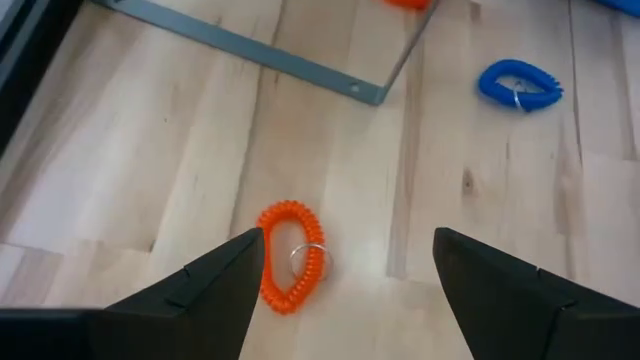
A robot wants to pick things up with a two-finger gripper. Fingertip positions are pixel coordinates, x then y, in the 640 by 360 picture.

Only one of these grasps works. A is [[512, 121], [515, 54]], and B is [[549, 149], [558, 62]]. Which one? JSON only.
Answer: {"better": "A", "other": "slips"}

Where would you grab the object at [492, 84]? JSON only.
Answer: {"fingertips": [[509, 121], [524, 57]]}

